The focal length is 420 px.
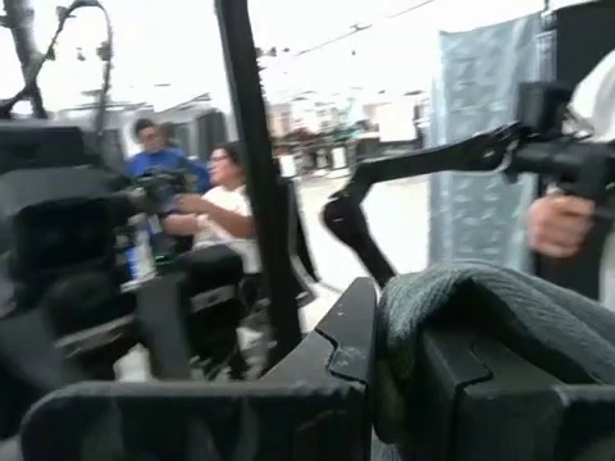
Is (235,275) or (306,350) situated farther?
(235,275)

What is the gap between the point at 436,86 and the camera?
205.8cm

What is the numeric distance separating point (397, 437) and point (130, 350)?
21.7 cm

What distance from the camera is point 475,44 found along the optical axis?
1889 millimetres

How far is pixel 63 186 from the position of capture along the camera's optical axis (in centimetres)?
23.9

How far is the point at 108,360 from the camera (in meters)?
0.250

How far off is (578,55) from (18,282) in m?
1.627

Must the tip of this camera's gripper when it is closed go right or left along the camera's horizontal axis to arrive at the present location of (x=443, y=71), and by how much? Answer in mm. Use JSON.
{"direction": "right", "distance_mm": 659}

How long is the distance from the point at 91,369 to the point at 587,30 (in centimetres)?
164.7

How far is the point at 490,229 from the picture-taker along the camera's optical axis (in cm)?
226.6

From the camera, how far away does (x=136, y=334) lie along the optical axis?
0.835ft

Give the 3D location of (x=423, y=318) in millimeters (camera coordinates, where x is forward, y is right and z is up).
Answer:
(81, 23, -18)

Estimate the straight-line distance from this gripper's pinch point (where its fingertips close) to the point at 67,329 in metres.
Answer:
0.198

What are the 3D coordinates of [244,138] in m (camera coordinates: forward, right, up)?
(0.488, -0.071, 0.105)

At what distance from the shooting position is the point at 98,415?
0.037 metres

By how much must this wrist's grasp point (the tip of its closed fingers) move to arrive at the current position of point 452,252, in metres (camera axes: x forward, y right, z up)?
(2.269, 0.839, -0.113)

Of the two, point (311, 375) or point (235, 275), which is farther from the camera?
point (235, 275)

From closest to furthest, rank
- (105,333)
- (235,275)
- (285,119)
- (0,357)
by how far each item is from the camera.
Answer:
(0,357), (105,333), (235,275), (285,119)

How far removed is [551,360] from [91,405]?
7.7 centimetres

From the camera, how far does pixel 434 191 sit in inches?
95.44

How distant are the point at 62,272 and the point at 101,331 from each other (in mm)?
39

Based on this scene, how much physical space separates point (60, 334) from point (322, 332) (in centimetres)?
20.8

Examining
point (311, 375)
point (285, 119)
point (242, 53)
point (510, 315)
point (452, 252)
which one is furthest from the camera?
point (285, 119)

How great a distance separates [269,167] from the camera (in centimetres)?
49.9

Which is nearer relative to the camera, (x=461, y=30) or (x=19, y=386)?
(x=19, y=386)

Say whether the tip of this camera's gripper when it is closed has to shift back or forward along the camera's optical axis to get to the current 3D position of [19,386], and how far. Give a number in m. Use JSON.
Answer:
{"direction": "forward", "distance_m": 0.094}

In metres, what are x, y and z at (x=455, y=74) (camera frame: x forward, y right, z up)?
(1.984, 0.732, 0.770)
